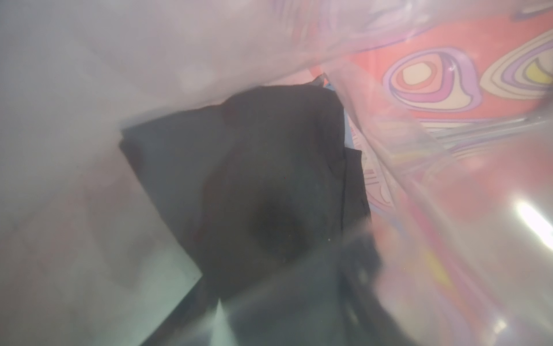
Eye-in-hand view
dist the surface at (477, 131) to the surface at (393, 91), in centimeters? 29.3 centimetres
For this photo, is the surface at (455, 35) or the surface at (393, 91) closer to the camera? The surface at (455, 35)
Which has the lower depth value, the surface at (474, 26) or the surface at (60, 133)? The surface at (60, 133)
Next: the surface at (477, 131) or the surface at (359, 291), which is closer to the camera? The surface at (359, 291)
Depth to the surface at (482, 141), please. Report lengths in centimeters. 52.5 centimetres
